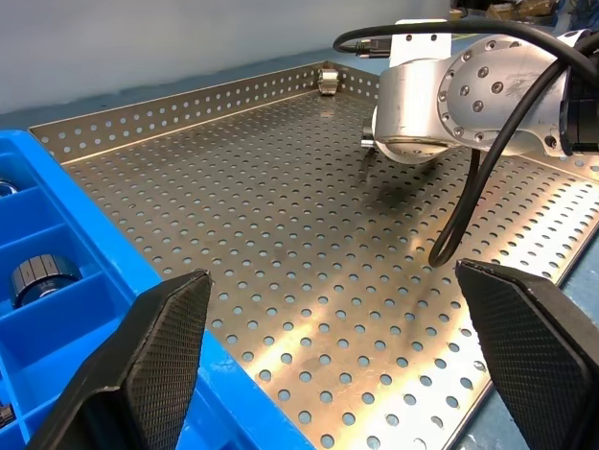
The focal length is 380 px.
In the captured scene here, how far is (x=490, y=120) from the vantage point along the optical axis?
0.211 m

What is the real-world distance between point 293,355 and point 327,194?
16.9 centimetres

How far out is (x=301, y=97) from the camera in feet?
1.799

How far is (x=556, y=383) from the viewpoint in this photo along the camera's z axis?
66mm

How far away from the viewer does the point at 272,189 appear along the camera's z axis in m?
0.351

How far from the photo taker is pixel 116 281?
18.3 centimetres

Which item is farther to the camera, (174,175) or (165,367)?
(174,175)

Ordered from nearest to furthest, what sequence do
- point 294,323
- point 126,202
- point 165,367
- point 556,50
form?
point 165,367
point 556,50
point 294,323
point 126,202

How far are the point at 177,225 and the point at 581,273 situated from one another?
1.044 ft

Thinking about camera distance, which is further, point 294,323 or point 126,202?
point 126,202

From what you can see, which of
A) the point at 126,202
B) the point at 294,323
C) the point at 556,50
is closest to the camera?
the point at 556,50

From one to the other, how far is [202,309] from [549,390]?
0.252 ft

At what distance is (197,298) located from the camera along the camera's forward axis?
94 mm

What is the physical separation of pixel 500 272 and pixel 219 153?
353 millimetres

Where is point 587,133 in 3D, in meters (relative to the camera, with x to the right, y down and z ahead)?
(0.142, -0.045, 0.183)

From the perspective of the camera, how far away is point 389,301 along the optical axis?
0.248 metres

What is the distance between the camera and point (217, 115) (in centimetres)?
48.3

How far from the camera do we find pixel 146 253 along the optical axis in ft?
0.914

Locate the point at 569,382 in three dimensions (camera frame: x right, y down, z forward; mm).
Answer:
(46, 27, 63)

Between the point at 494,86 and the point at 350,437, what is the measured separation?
0.200 meters

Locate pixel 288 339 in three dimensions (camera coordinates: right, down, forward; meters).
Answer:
(-0.006, 0.067, 0.221)

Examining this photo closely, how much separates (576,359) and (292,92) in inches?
21.23

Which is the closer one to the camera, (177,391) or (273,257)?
(177,391)
